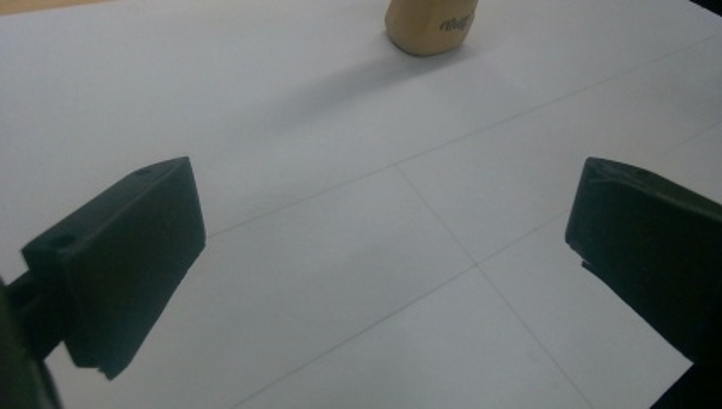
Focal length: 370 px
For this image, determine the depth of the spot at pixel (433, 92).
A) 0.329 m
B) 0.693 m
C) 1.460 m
A
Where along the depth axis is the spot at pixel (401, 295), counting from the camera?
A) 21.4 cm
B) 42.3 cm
A
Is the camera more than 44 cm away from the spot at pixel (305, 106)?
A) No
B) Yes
A
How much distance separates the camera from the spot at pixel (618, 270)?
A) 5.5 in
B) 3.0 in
B
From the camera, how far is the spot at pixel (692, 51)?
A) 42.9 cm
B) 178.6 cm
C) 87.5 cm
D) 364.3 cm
A
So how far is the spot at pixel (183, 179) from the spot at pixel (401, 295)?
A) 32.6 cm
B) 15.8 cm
B
